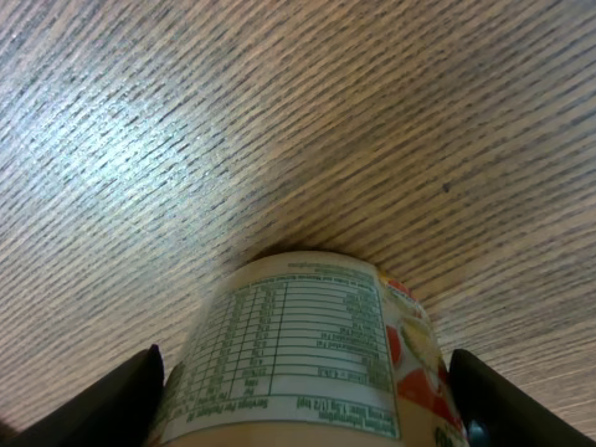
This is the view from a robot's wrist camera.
[INFO] depth of pixel (450, 421) (m): 0.071
[INFO] point-to-point distance pixel (548, 226)–pixel (427, 112) (m): 0.040
[INFO] nearest pick (pixel (538, 309), pixel (427, 112)): pixel (427, 112)
[INFO] pixel (9, 376)–pixel (488, 215) distance (m): 0.176
[INFO] pixel (488, 215) distance from lens (m): 0.094
